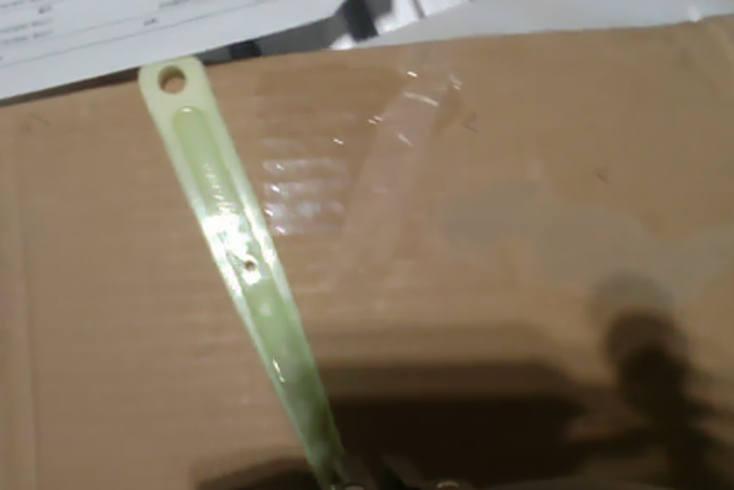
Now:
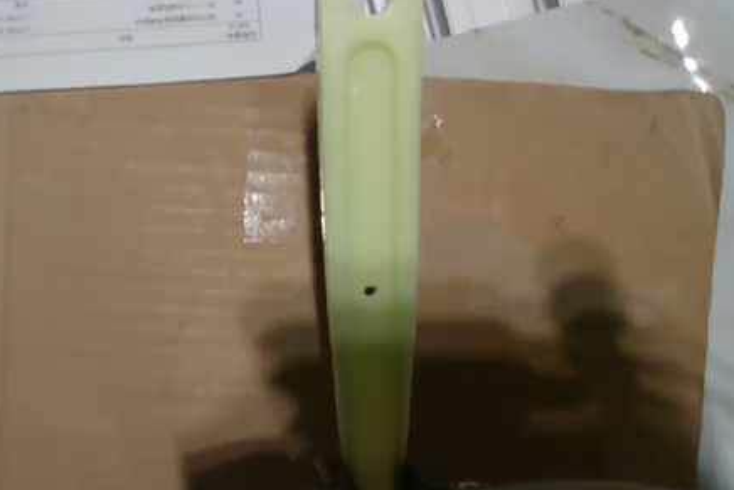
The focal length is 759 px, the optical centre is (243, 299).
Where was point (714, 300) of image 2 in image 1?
out of view
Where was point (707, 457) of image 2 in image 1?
out of view
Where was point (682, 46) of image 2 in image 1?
out of view
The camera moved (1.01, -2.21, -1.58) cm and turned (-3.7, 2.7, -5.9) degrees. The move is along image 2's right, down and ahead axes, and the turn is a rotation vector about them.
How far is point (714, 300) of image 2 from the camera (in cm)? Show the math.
Match in image 1: out of view, so can't triangulate
Estimated depth ≈ 30.3 cm
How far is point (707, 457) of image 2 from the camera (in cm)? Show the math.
Match in image 1: out of view, so can't triangulate
Estimated depth ≈ 30.6 cm
